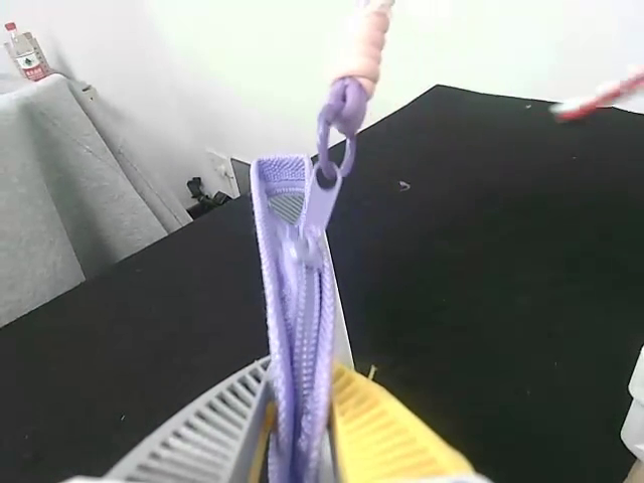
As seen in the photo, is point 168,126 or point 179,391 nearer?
point 179,391

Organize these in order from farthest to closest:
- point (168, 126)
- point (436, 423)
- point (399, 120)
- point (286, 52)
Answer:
1. point (168, 126)
2. point (286, 52)
3. point (399, 120)
4. point (436, 423)

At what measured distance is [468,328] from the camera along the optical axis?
362mm

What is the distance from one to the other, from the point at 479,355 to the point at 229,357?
0.200 m

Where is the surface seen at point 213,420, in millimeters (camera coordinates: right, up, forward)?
(-24, -46, 116)

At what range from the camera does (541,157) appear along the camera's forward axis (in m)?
0.515

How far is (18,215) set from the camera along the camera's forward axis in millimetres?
630

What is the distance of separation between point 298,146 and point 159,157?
678mm

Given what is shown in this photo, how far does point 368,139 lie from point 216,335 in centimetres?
34.3

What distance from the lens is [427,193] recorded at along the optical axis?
1.646 ft

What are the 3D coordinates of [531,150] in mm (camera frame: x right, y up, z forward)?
(254, 100, 529)

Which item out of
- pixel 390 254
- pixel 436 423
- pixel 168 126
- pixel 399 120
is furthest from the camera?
pixel 168 126

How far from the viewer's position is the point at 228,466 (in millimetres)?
104

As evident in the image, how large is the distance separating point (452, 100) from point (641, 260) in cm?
36.0

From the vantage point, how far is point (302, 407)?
0.135m

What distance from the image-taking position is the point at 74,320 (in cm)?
46.4

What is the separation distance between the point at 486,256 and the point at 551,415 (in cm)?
15.3

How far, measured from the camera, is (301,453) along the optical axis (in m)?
0.130

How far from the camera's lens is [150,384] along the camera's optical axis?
0.384 m

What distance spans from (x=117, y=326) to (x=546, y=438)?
37.2 cm

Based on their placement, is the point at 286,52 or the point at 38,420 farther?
the point at 286,52

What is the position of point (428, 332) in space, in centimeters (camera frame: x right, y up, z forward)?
(9.4, -7.6, 36.5)

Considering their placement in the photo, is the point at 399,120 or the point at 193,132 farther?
the point at 193,132
